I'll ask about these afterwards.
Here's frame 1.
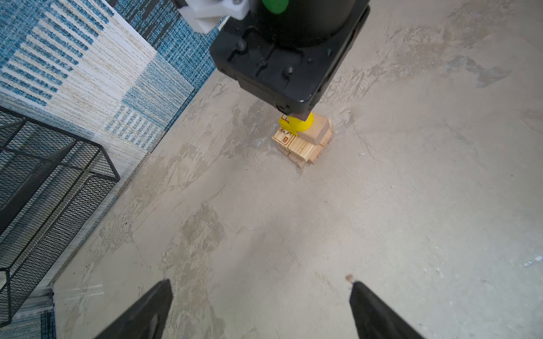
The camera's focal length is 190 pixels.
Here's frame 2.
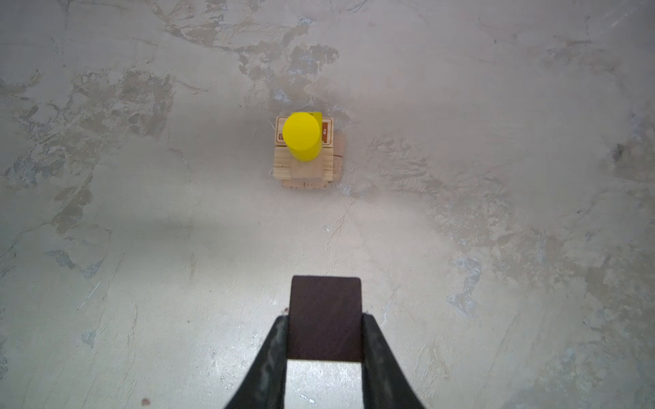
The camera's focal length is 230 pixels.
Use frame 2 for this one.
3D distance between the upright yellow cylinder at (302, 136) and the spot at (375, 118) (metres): 0.133
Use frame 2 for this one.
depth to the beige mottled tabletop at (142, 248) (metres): 0.271
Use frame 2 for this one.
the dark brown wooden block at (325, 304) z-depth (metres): 0.094
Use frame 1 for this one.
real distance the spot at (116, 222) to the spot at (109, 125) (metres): 0.209
